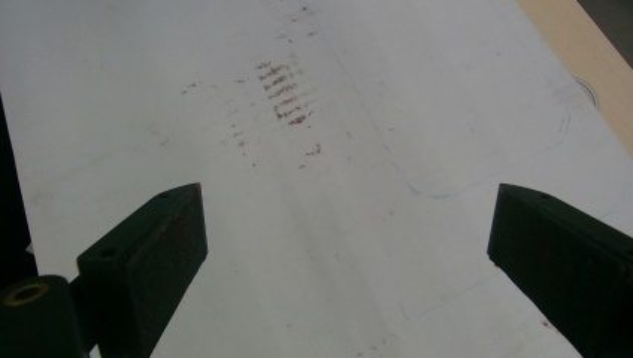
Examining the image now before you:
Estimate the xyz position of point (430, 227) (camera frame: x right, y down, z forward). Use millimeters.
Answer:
(96, 41, 272)

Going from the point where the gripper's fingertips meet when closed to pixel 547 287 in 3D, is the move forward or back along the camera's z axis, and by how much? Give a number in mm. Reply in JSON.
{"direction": "back", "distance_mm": 36}

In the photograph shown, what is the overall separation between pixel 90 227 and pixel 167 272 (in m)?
0.245

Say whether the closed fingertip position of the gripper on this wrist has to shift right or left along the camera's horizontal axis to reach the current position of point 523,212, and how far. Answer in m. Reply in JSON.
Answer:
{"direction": "right", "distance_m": 0.045}

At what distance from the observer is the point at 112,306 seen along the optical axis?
0.199 feet

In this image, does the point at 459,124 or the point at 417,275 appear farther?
the point at 459,124

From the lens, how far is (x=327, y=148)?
289 millimetres

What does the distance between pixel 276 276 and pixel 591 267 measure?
0.220 metres

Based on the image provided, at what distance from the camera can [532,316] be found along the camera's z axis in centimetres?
25.4

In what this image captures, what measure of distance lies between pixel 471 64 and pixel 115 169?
13.56 inches

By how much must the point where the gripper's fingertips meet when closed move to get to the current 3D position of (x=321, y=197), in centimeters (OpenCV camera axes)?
(-0.4, 1.0, 16.4)

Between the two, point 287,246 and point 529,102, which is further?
point 529,102

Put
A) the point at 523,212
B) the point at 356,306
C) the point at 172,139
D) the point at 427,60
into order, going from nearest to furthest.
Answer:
the point at 523,212 < the point at 356,306 < the point at 172,139 < the point at 427,60

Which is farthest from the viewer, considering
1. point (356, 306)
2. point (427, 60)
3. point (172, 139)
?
point (427, 60)

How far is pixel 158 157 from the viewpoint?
0.929 ft

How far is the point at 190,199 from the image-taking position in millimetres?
88

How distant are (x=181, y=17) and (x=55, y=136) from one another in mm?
162

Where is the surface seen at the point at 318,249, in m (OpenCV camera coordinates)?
(0.002, 0.058, 0.265)

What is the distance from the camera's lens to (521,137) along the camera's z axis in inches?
11.71

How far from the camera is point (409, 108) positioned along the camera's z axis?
30.3 centimetres

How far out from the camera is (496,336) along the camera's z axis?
250 millimetres

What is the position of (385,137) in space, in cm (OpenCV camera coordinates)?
(6.3, -3.7, 29.4)

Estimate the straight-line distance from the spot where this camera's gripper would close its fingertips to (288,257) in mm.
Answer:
163

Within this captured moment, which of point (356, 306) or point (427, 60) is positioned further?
point (427, 60)

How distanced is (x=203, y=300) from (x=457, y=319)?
19.9 cm

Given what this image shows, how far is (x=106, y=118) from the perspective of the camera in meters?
0.292

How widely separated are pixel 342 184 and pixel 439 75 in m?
0.147
